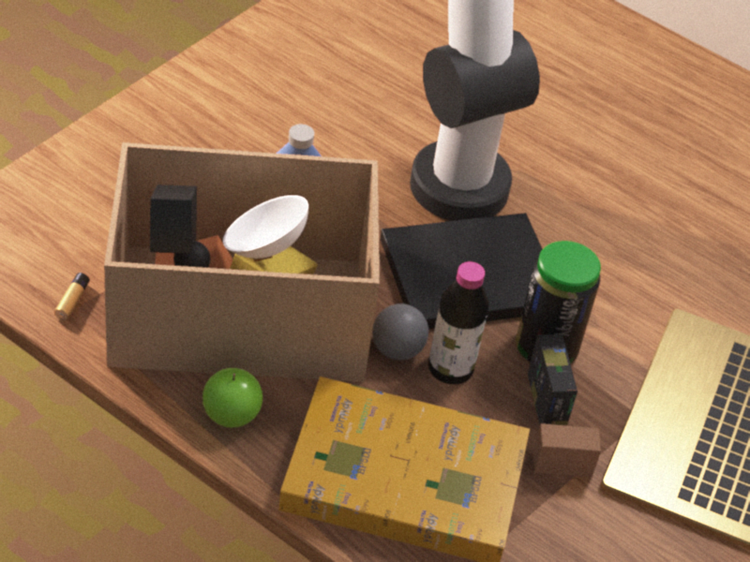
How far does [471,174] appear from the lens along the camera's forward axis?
2.061 meters

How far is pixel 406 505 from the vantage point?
1.727 m

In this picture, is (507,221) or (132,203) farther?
(507,221)

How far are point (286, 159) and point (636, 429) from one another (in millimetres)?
516

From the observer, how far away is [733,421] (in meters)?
1.886

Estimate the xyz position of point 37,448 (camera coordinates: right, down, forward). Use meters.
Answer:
(-0.532, 0.264, 2.527)

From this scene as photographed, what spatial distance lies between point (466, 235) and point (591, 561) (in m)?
0.485

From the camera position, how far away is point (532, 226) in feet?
6.785

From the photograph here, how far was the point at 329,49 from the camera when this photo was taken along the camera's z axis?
7.571ft

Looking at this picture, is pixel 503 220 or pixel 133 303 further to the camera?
pixel 503 220

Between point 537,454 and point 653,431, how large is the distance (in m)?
0.154

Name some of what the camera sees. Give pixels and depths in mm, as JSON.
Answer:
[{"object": "jar", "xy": [560, 297], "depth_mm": 1833}, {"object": "box", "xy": [458, 242], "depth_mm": 2034}]

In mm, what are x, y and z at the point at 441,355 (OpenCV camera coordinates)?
(77, 87, 1869)

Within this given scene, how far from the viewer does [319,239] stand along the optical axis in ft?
6.516

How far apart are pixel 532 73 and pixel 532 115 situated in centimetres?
28.6

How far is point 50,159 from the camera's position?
209.0 cm

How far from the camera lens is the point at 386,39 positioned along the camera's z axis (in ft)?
7.666

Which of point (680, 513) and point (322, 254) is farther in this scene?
point (322, 254)
